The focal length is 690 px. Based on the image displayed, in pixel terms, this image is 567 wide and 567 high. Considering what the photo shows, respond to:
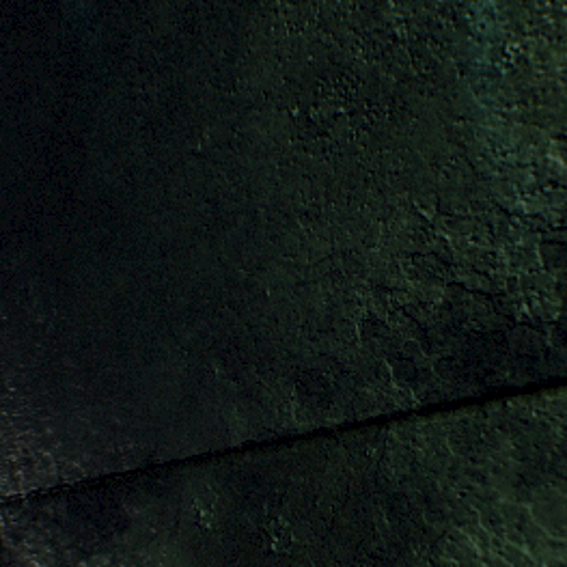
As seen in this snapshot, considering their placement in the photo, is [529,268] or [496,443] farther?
[529,268]

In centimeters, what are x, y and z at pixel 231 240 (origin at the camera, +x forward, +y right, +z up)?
(124, -9, 6)

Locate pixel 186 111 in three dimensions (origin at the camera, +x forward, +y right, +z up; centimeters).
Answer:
(136, -17, 30)

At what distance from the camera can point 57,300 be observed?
1.59 meters

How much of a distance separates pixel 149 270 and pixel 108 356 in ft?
0.67

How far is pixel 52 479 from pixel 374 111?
0.99 m

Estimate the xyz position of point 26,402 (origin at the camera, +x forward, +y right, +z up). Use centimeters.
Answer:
(161, -59, -28)

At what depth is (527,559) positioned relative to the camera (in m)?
0.72

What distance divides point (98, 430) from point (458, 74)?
3.06ft

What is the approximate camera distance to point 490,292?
89 cm

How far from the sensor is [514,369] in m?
0.83

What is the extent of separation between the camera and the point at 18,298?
1708 millimetres

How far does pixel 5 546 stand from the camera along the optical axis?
1.50 m

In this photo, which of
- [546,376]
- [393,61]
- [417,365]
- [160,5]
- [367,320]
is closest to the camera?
[546,376]

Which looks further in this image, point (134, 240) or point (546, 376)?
point (134, 240)

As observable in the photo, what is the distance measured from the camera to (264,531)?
1001 millimetres

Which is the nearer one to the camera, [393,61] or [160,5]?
[393,61]

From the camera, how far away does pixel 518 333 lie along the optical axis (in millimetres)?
842

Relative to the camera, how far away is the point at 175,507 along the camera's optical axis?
3.80 feet

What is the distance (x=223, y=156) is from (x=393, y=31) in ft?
1.20

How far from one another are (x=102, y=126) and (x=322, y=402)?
81 centimetres

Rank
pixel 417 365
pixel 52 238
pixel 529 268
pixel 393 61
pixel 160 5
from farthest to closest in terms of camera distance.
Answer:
pixel 52 238, pixel 160 5, pixel 393 61, pixel 417 365, pixel 529 268

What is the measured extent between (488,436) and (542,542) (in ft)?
0.48
